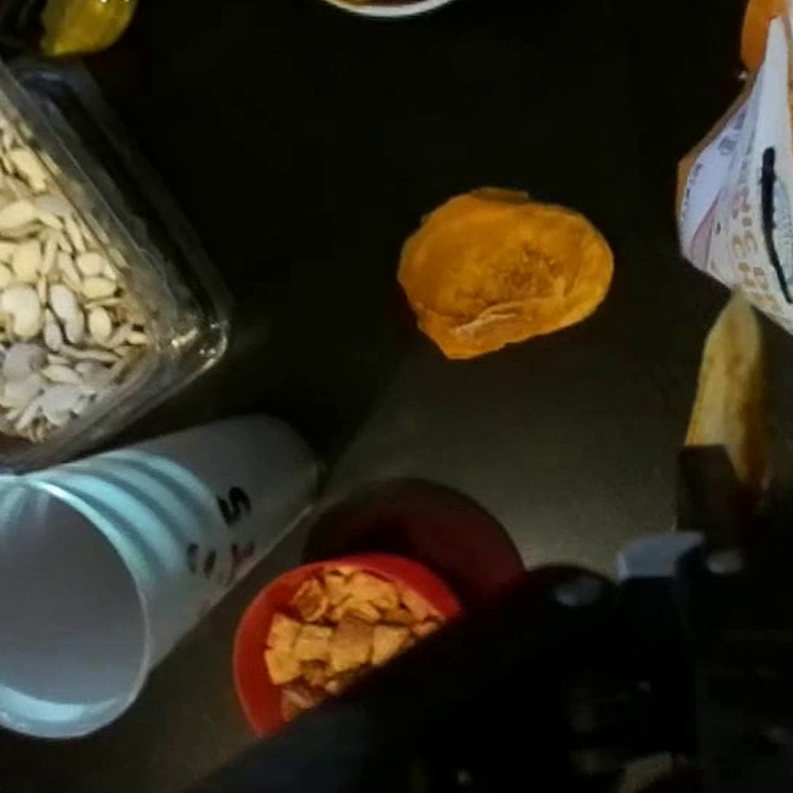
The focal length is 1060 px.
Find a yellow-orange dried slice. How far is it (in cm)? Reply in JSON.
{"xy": [504, 268], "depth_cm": 48.5}
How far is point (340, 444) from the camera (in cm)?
52.9
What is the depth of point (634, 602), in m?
0.13
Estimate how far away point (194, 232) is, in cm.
51.9
